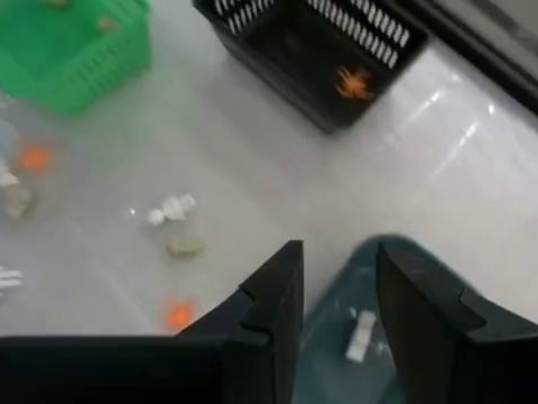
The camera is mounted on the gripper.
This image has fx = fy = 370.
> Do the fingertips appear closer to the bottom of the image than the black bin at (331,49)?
yes
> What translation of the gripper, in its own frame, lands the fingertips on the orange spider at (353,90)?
1.0 inches to the right / 1.3 inches up / 9.2 inches forward
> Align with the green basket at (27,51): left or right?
left
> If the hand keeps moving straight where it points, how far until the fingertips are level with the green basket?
~9.2 inches
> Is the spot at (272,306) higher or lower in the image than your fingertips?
lower
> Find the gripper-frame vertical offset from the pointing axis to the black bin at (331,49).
2.7 inches up
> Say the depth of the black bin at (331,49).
~13.0 inches
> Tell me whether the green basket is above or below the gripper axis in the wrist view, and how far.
2.6 inches up
